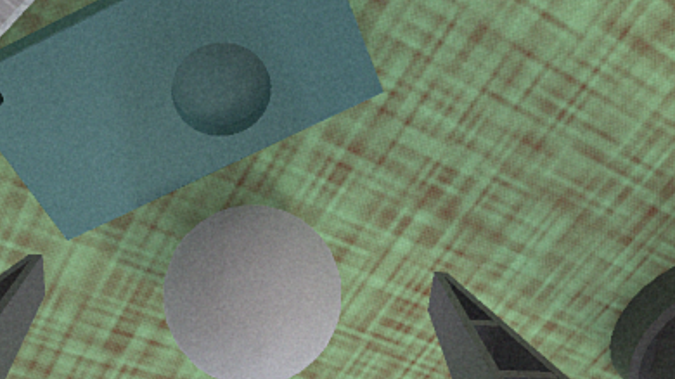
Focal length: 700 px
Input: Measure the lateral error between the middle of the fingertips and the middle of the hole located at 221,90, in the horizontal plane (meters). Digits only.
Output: 0.008
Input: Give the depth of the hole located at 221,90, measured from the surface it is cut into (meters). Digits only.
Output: 0.009
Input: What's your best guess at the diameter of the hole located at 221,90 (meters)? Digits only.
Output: 0.034
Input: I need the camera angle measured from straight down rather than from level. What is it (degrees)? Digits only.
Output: 33
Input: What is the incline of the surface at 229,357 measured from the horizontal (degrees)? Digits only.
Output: 22
